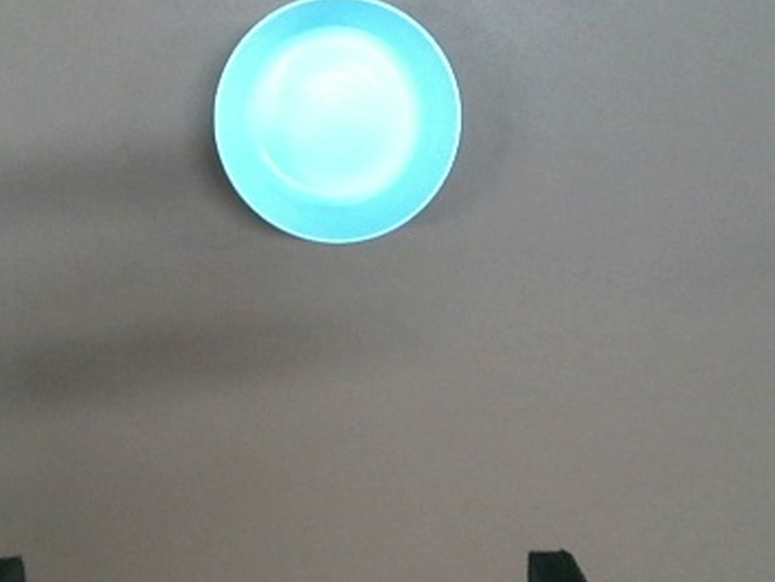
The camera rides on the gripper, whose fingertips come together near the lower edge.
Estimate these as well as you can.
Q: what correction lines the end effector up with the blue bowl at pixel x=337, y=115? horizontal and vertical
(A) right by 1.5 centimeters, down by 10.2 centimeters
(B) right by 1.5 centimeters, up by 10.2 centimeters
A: B
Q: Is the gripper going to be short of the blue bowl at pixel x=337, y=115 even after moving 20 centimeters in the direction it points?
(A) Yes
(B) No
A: A
